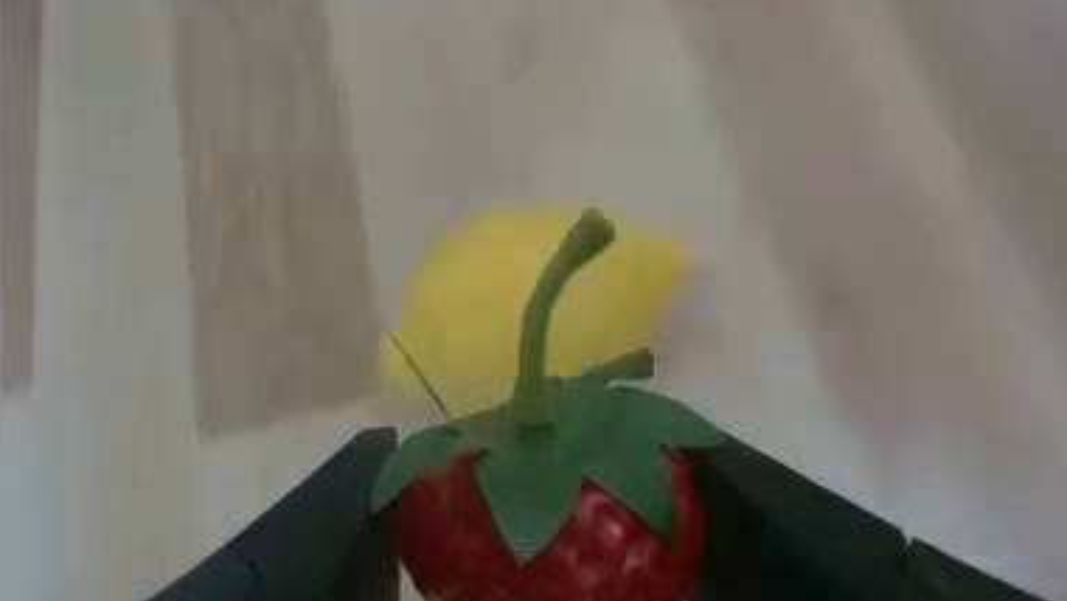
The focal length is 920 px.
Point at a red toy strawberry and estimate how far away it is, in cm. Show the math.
Position in the image: (543, 490)
Edge pixels: (486, 413), (695, 579)
Size in the image = √((695 − 486)² + (579 − 413)²) = 267 px
Real size ≈ 2.7 cm
Distance from the camera = focal length × real size / size in the image = 920 × 2.7 / 267 = 9.3 cm
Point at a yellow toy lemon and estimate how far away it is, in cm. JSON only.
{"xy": [610, 299], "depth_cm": 17.6}
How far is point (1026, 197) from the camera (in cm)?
19.2
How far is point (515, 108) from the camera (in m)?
0.231
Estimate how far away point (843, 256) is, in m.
0.195
